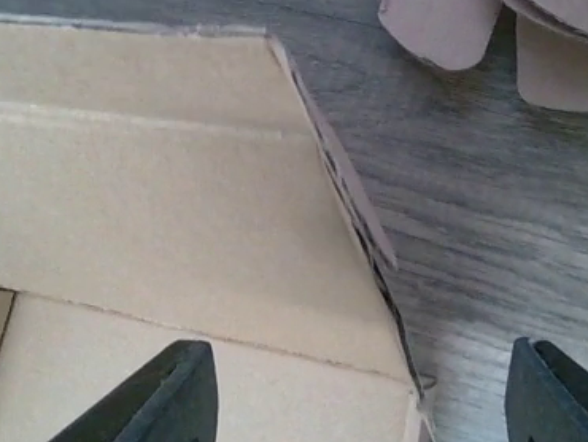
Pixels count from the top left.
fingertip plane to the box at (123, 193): 0.060 m.
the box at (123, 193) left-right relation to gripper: Left.
